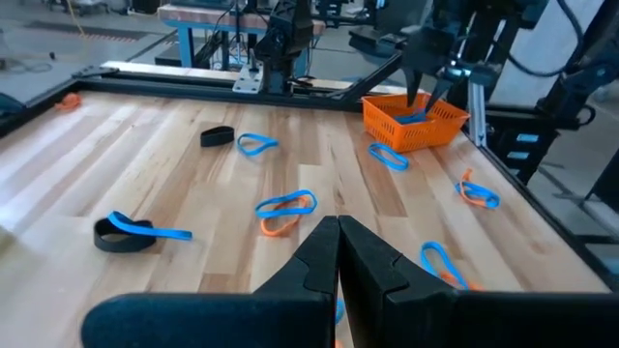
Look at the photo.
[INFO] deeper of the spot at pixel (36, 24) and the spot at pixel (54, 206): the spot at pixel (36, 24)
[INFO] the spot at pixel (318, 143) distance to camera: 19.8 inches
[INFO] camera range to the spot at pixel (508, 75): 102.6 inches
